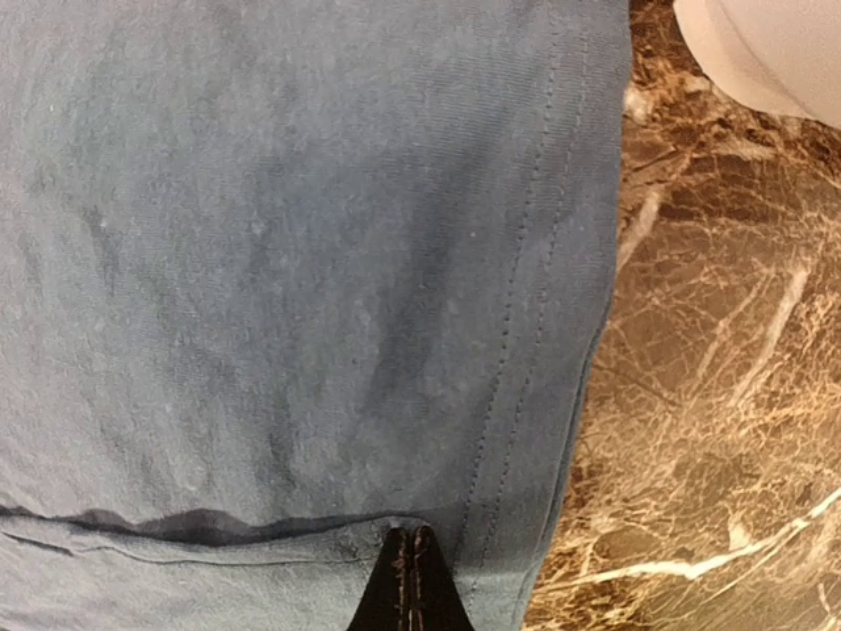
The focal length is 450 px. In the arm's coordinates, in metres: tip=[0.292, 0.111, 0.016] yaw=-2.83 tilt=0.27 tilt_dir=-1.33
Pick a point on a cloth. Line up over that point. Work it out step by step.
Cloth: at (308, 235)
Spot straight below the gripper: (409, 534)
Error right in the image ≈ -0.019 m
Error up in the image ≈ 0.069 m
Image right, in the arm's axes = (cos(yaw), sin(yaw)) = (cos(-2.83), sin(-2.83)) = (-0.952, -0.307)
Image up, in the arm's axes = (-sin(yaw), cos(yaw)) = (0.307, -0.952)
Move = error right × image right + error up × image up = -0.019 × (-0.952, -0.307) + 0.069 × (0.307, -0.952) = (0.039, -0.060) m
Target = tip + move = (0.292, 0.111) + (0.039, -0.060) = (0.331, 0.051) m
Distance to move = √(0.039² + (-0.060)²) = 0.072 m
Lined up before moving (within 0.02 m)? 0.072 ≥ 0.02, so no
